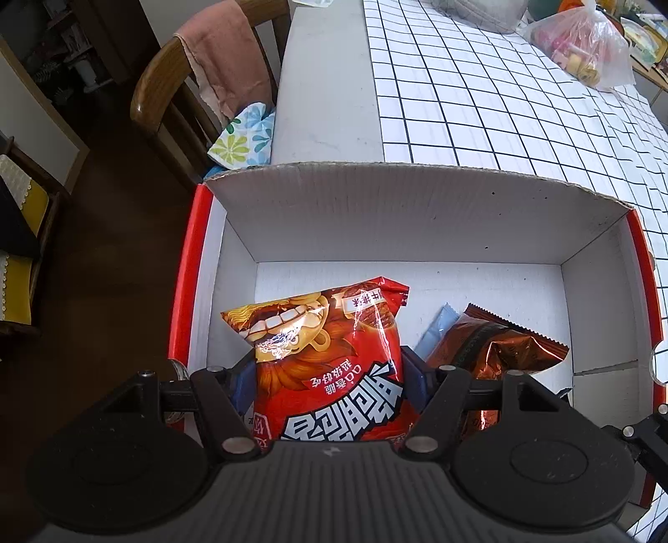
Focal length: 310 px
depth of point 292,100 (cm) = 31.7
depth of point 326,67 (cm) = 33.7
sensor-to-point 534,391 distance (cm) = 7.5
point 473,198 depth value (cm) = 16.1
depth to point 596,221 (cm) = 15.7
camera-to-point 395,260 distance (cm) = 23.8
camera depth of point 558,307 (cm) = 21.9
